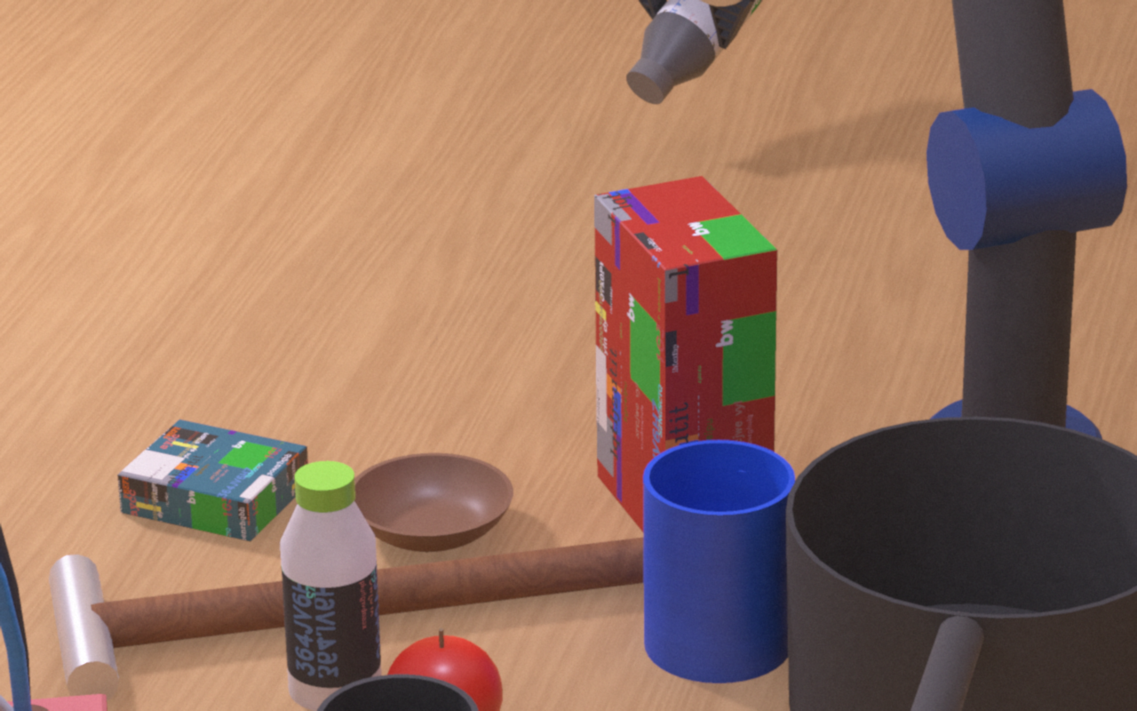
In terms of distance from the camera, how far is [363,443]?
211.4cm

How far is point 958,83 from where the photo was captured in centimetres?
257.1

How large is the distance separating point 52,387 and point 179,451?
0.159 meters

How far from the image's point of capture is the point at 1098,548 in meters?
1.893

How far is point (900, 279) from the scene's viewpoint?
2296 mm

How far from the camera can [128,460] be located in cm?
210.0

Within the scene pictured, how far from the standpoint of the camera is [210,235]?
93.20 inches

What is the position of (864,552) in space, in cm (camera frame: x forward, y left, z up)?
(190.7, -15.6, -10.4)

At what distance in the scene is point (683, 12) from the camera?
7.930 feet

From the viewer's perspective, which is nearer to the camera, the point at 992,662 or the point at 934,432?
the point at 992,662

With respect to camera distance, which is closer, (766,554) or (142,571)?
(766,554)

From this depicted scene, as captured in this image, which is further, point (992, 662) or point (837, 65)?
point (837, 65)

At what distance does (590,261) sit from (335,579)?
21.45 inches

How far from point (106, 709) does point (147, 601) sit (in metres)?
0.205

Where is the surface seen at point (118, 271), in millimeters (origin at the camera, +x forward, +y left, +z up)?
(2321, 289, 54)

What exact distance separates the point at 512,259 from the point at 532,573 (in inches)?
16.77

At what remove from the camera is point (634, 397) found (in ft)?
6.529

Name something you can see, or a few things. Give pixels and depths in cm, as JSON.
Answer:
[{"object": "mug", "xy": [716, 561], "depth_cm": 184.7}, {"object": "bowl", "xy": [432, 500], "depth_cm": 204.4}]
